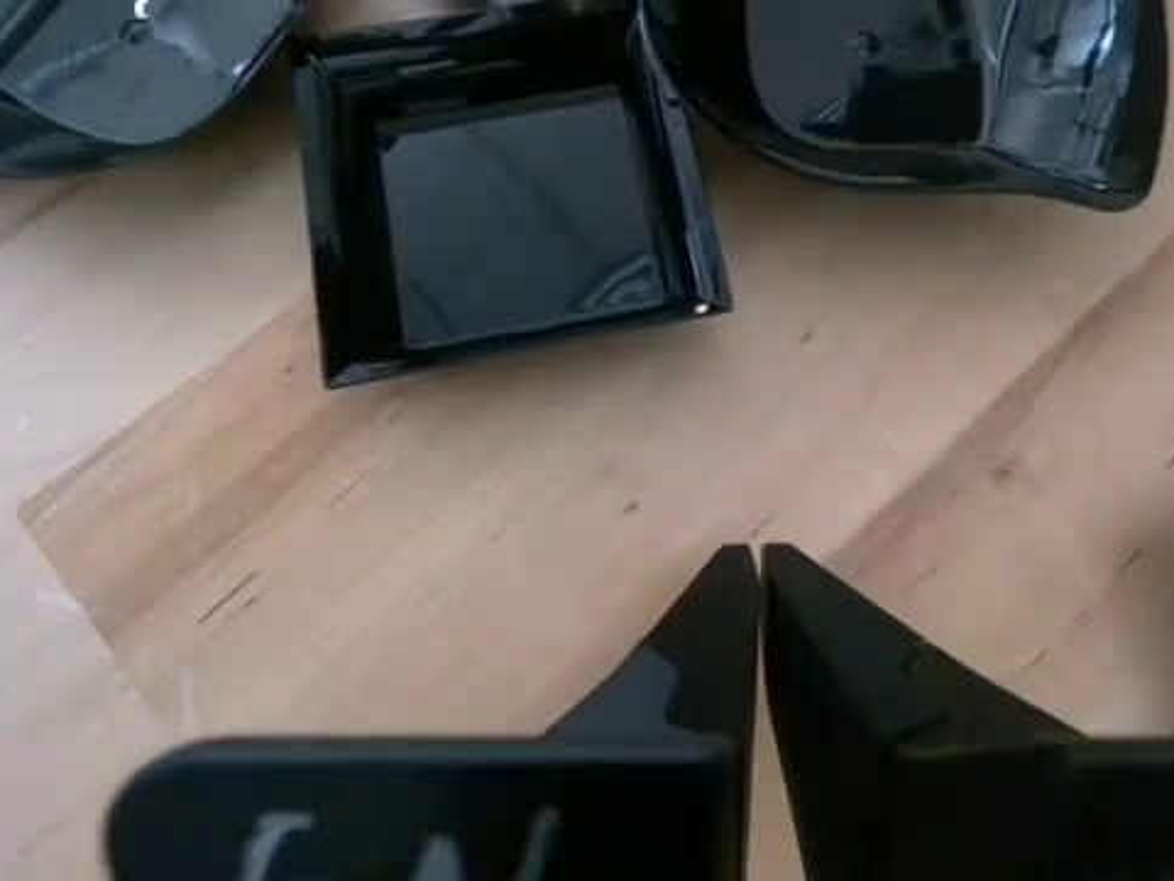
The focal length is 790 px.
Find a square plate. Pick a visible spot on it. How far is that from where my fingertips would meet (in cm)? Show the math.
Where the fingertips would meet: at (762, 587), depth ≈ 11.0 cm
Square plate: at (512, 228), depth ≈ 13.8 cm
Ahead = object depth - fingertip depth = 13.8 - 11.0 = 2.8 cm
Right of the fingertips ≈ -4.1 cm
Down from the fingertips ≈ -5.8 cm
Distance = sqrt(ahead^2 + right^2 + down^2) = sqrt(2.8^2 + (-4.1)^2 + (-5.8)^2) = 7.6 cm
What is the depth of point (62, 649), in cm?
12.3
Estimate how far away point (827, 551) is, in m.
0.129
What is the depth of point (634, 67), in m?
0.141
